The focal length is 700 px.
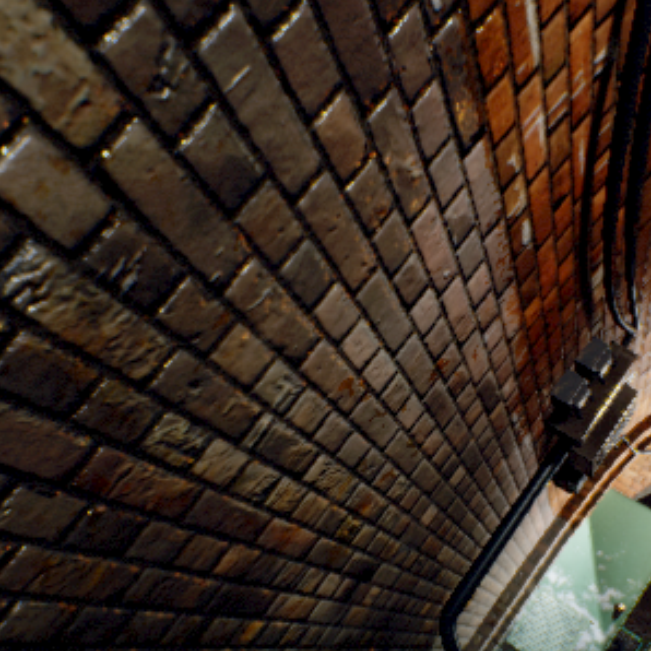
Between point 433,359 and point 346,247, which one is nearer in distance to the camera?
point 346,247

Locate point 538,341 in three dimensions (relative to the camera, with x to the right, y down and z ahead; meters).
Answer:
(0.79, 0.06, 2.50)

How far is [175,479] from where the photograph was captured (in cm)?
129

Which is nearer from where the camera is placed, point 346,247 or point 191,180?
point 191,180

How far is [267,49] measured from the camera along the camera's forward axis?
3.31 ft

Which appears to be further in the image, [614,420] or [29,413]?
[614,420]

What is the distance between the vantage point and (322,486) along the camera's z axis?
1.75 m

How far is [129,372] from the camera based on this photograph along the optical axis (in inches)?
43.1

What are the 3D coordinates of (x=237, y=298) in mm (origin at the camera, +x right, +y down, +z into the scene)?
(-132, -35, 1192)

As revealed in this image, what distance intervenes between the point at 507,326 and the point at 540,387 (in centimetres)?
78

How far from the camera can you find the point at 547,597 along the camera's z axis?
6394 millimetres

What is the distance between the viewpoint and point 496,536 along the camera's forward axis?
3519 mm

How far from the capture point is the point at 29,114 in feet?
2.72

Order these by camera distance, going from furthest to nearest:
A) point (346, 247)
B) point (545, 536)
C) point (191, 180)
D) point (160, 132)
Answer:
1. point (545, 536)
2. point (346, 247)
3. point (191, 180)
4. point (160, 132)

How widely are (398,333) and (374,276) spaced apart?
0.79 feet

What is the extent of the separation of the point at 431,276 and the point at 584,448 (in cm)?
226

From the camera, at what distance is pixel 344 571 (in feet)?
7.11

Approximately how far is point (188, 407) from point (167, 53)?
0.55 metres

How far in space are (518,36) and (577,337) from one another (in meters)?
1.71

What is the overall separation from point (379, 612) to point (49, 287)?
2207 millimetres

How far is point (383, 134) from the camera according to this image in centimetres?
127

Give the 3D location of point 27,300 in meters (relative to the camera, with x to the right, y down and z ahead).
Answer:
(-0.34, -0.02, 0.92)

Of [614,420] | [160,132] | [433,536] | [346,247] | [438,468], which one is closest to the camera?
[160,132]
